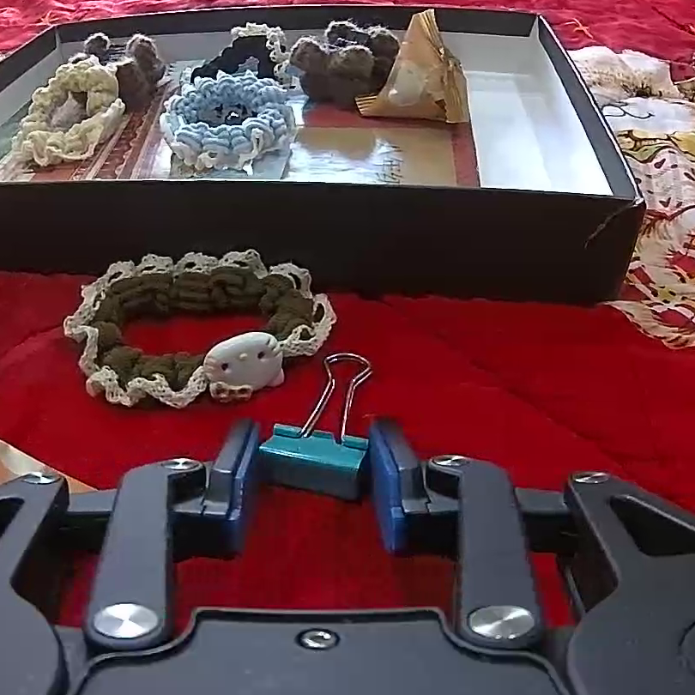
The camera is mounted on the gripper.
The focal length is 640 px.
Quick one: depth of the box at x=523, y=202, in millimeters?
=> That's 183 millimeters.
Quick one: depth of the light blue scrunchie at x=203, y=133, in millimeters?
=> That's 269 millimeters.
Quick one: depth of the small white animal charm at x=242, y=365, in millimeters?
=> That's 179 millimeters.
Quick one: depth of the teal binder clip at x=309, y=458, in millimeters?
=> That's 144 millimeters.
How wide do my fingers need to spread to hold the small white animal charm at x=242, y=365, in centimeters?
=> Looks like 2.2 centimeters.
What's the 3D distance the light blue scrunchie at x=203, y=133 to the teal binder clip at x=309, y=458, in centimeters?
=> Straight line: 16.9 centimeters.
